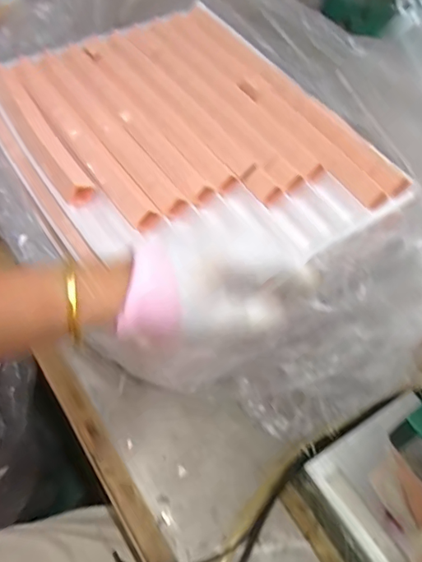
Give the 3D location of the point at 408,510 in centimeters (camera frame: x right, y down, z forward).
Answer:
(14.8, 17.2, 38.5)

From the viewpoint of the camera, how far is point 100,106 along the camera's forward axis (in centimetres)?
49.9

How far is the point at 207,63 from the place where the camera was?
1.894 ft

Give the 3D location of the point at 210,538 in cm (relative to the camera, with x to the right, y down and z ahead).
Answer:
(-0.1, 20.3, 40.3)

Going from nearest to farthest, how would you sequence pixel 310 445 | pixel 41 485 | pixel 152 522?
pixel 152 522, pixel 310 445, pixel 41 485

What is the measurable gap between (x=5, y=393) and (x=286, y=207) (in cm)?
45.1

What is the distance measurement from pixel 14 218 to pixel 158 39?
0.283 metres

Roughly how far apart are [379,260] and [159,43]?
37.2cm

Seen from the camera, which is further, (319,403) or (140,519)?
(319,403)

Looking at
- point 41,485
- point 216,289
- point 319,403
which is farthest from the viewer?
point 41,485

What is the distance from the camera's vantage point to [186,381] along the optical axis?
1.488ft

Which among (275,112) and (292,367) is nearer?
(292,367)

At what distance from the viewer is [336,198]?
49.0 cm

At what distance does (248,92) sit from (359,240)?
225 mm

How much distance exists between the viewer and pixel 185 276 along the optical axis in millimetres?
312

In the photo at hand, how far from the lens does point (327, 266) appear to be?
447mm

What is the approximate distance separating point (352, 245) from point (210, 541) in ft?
0.901

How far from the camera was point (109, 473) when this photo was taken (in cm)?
39.9

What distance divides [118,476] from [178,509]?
0.186 ft

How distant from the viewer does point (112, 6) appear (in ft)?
2.034

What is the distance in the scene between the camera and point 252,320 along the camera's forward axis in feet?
1.134

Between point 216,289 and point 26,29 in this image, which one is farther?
point 26,29

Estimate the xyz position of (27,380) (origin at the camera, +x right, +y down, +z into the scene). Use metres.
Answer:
(-0.246, 0.134, 0.674)
